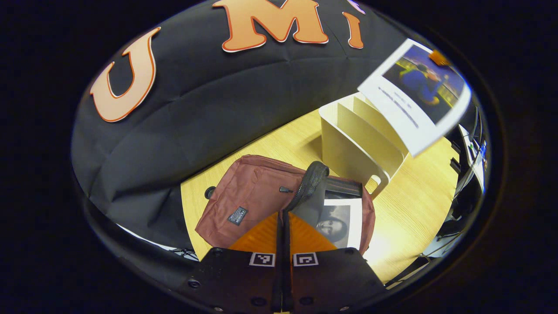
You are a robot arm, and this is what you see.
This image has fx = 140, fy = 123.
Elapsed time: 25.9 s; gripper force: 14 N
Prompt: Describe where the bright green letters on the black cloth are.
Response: The letters on the black cloth are orange rather than green, and they are along the top of the view.

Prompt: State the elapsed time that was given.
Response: 25.9 s

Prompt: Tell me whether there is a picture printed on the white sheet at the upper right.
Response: Yes, the white sheet at the upper right has a picture printed on it.

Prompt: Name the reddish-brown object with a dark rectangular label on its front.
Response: It is a bag, lying on the table.

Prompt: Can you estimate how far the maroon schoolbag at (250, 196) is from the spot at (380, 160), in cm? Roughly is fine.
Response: Approx. 36cm

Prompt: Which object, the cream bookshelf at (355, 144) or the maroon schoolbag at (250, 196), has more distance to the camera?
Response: The maroon schoolbag

